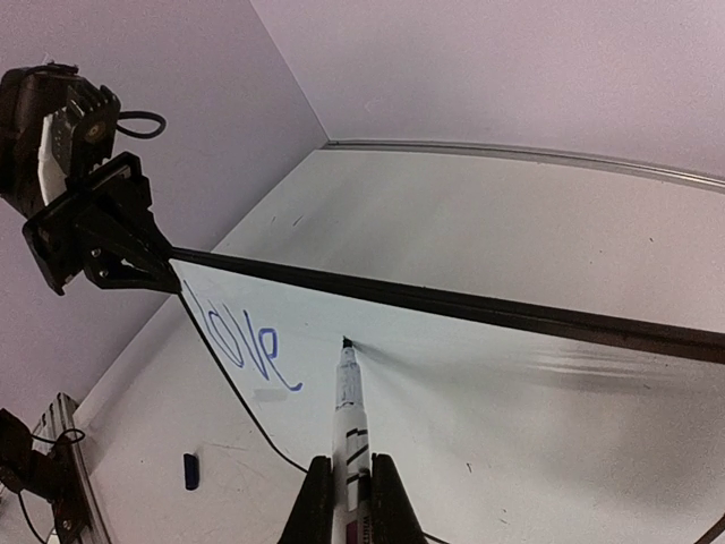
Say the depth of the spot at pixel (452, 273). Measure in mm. I'd estimate 404mm.
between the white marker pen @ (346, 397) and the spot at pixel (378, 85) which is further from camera That would be the spot at pixel (378, 85).
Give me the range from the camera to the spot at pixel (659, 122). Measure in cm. Its depth is about 34.5cm.
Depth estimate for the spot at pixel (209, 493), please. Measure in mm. It's 338mm away.
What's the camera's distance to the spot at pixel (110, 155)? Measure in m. Maybe 0.200m.
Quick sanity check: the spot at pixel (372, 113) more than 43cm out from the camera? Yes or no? Yes.
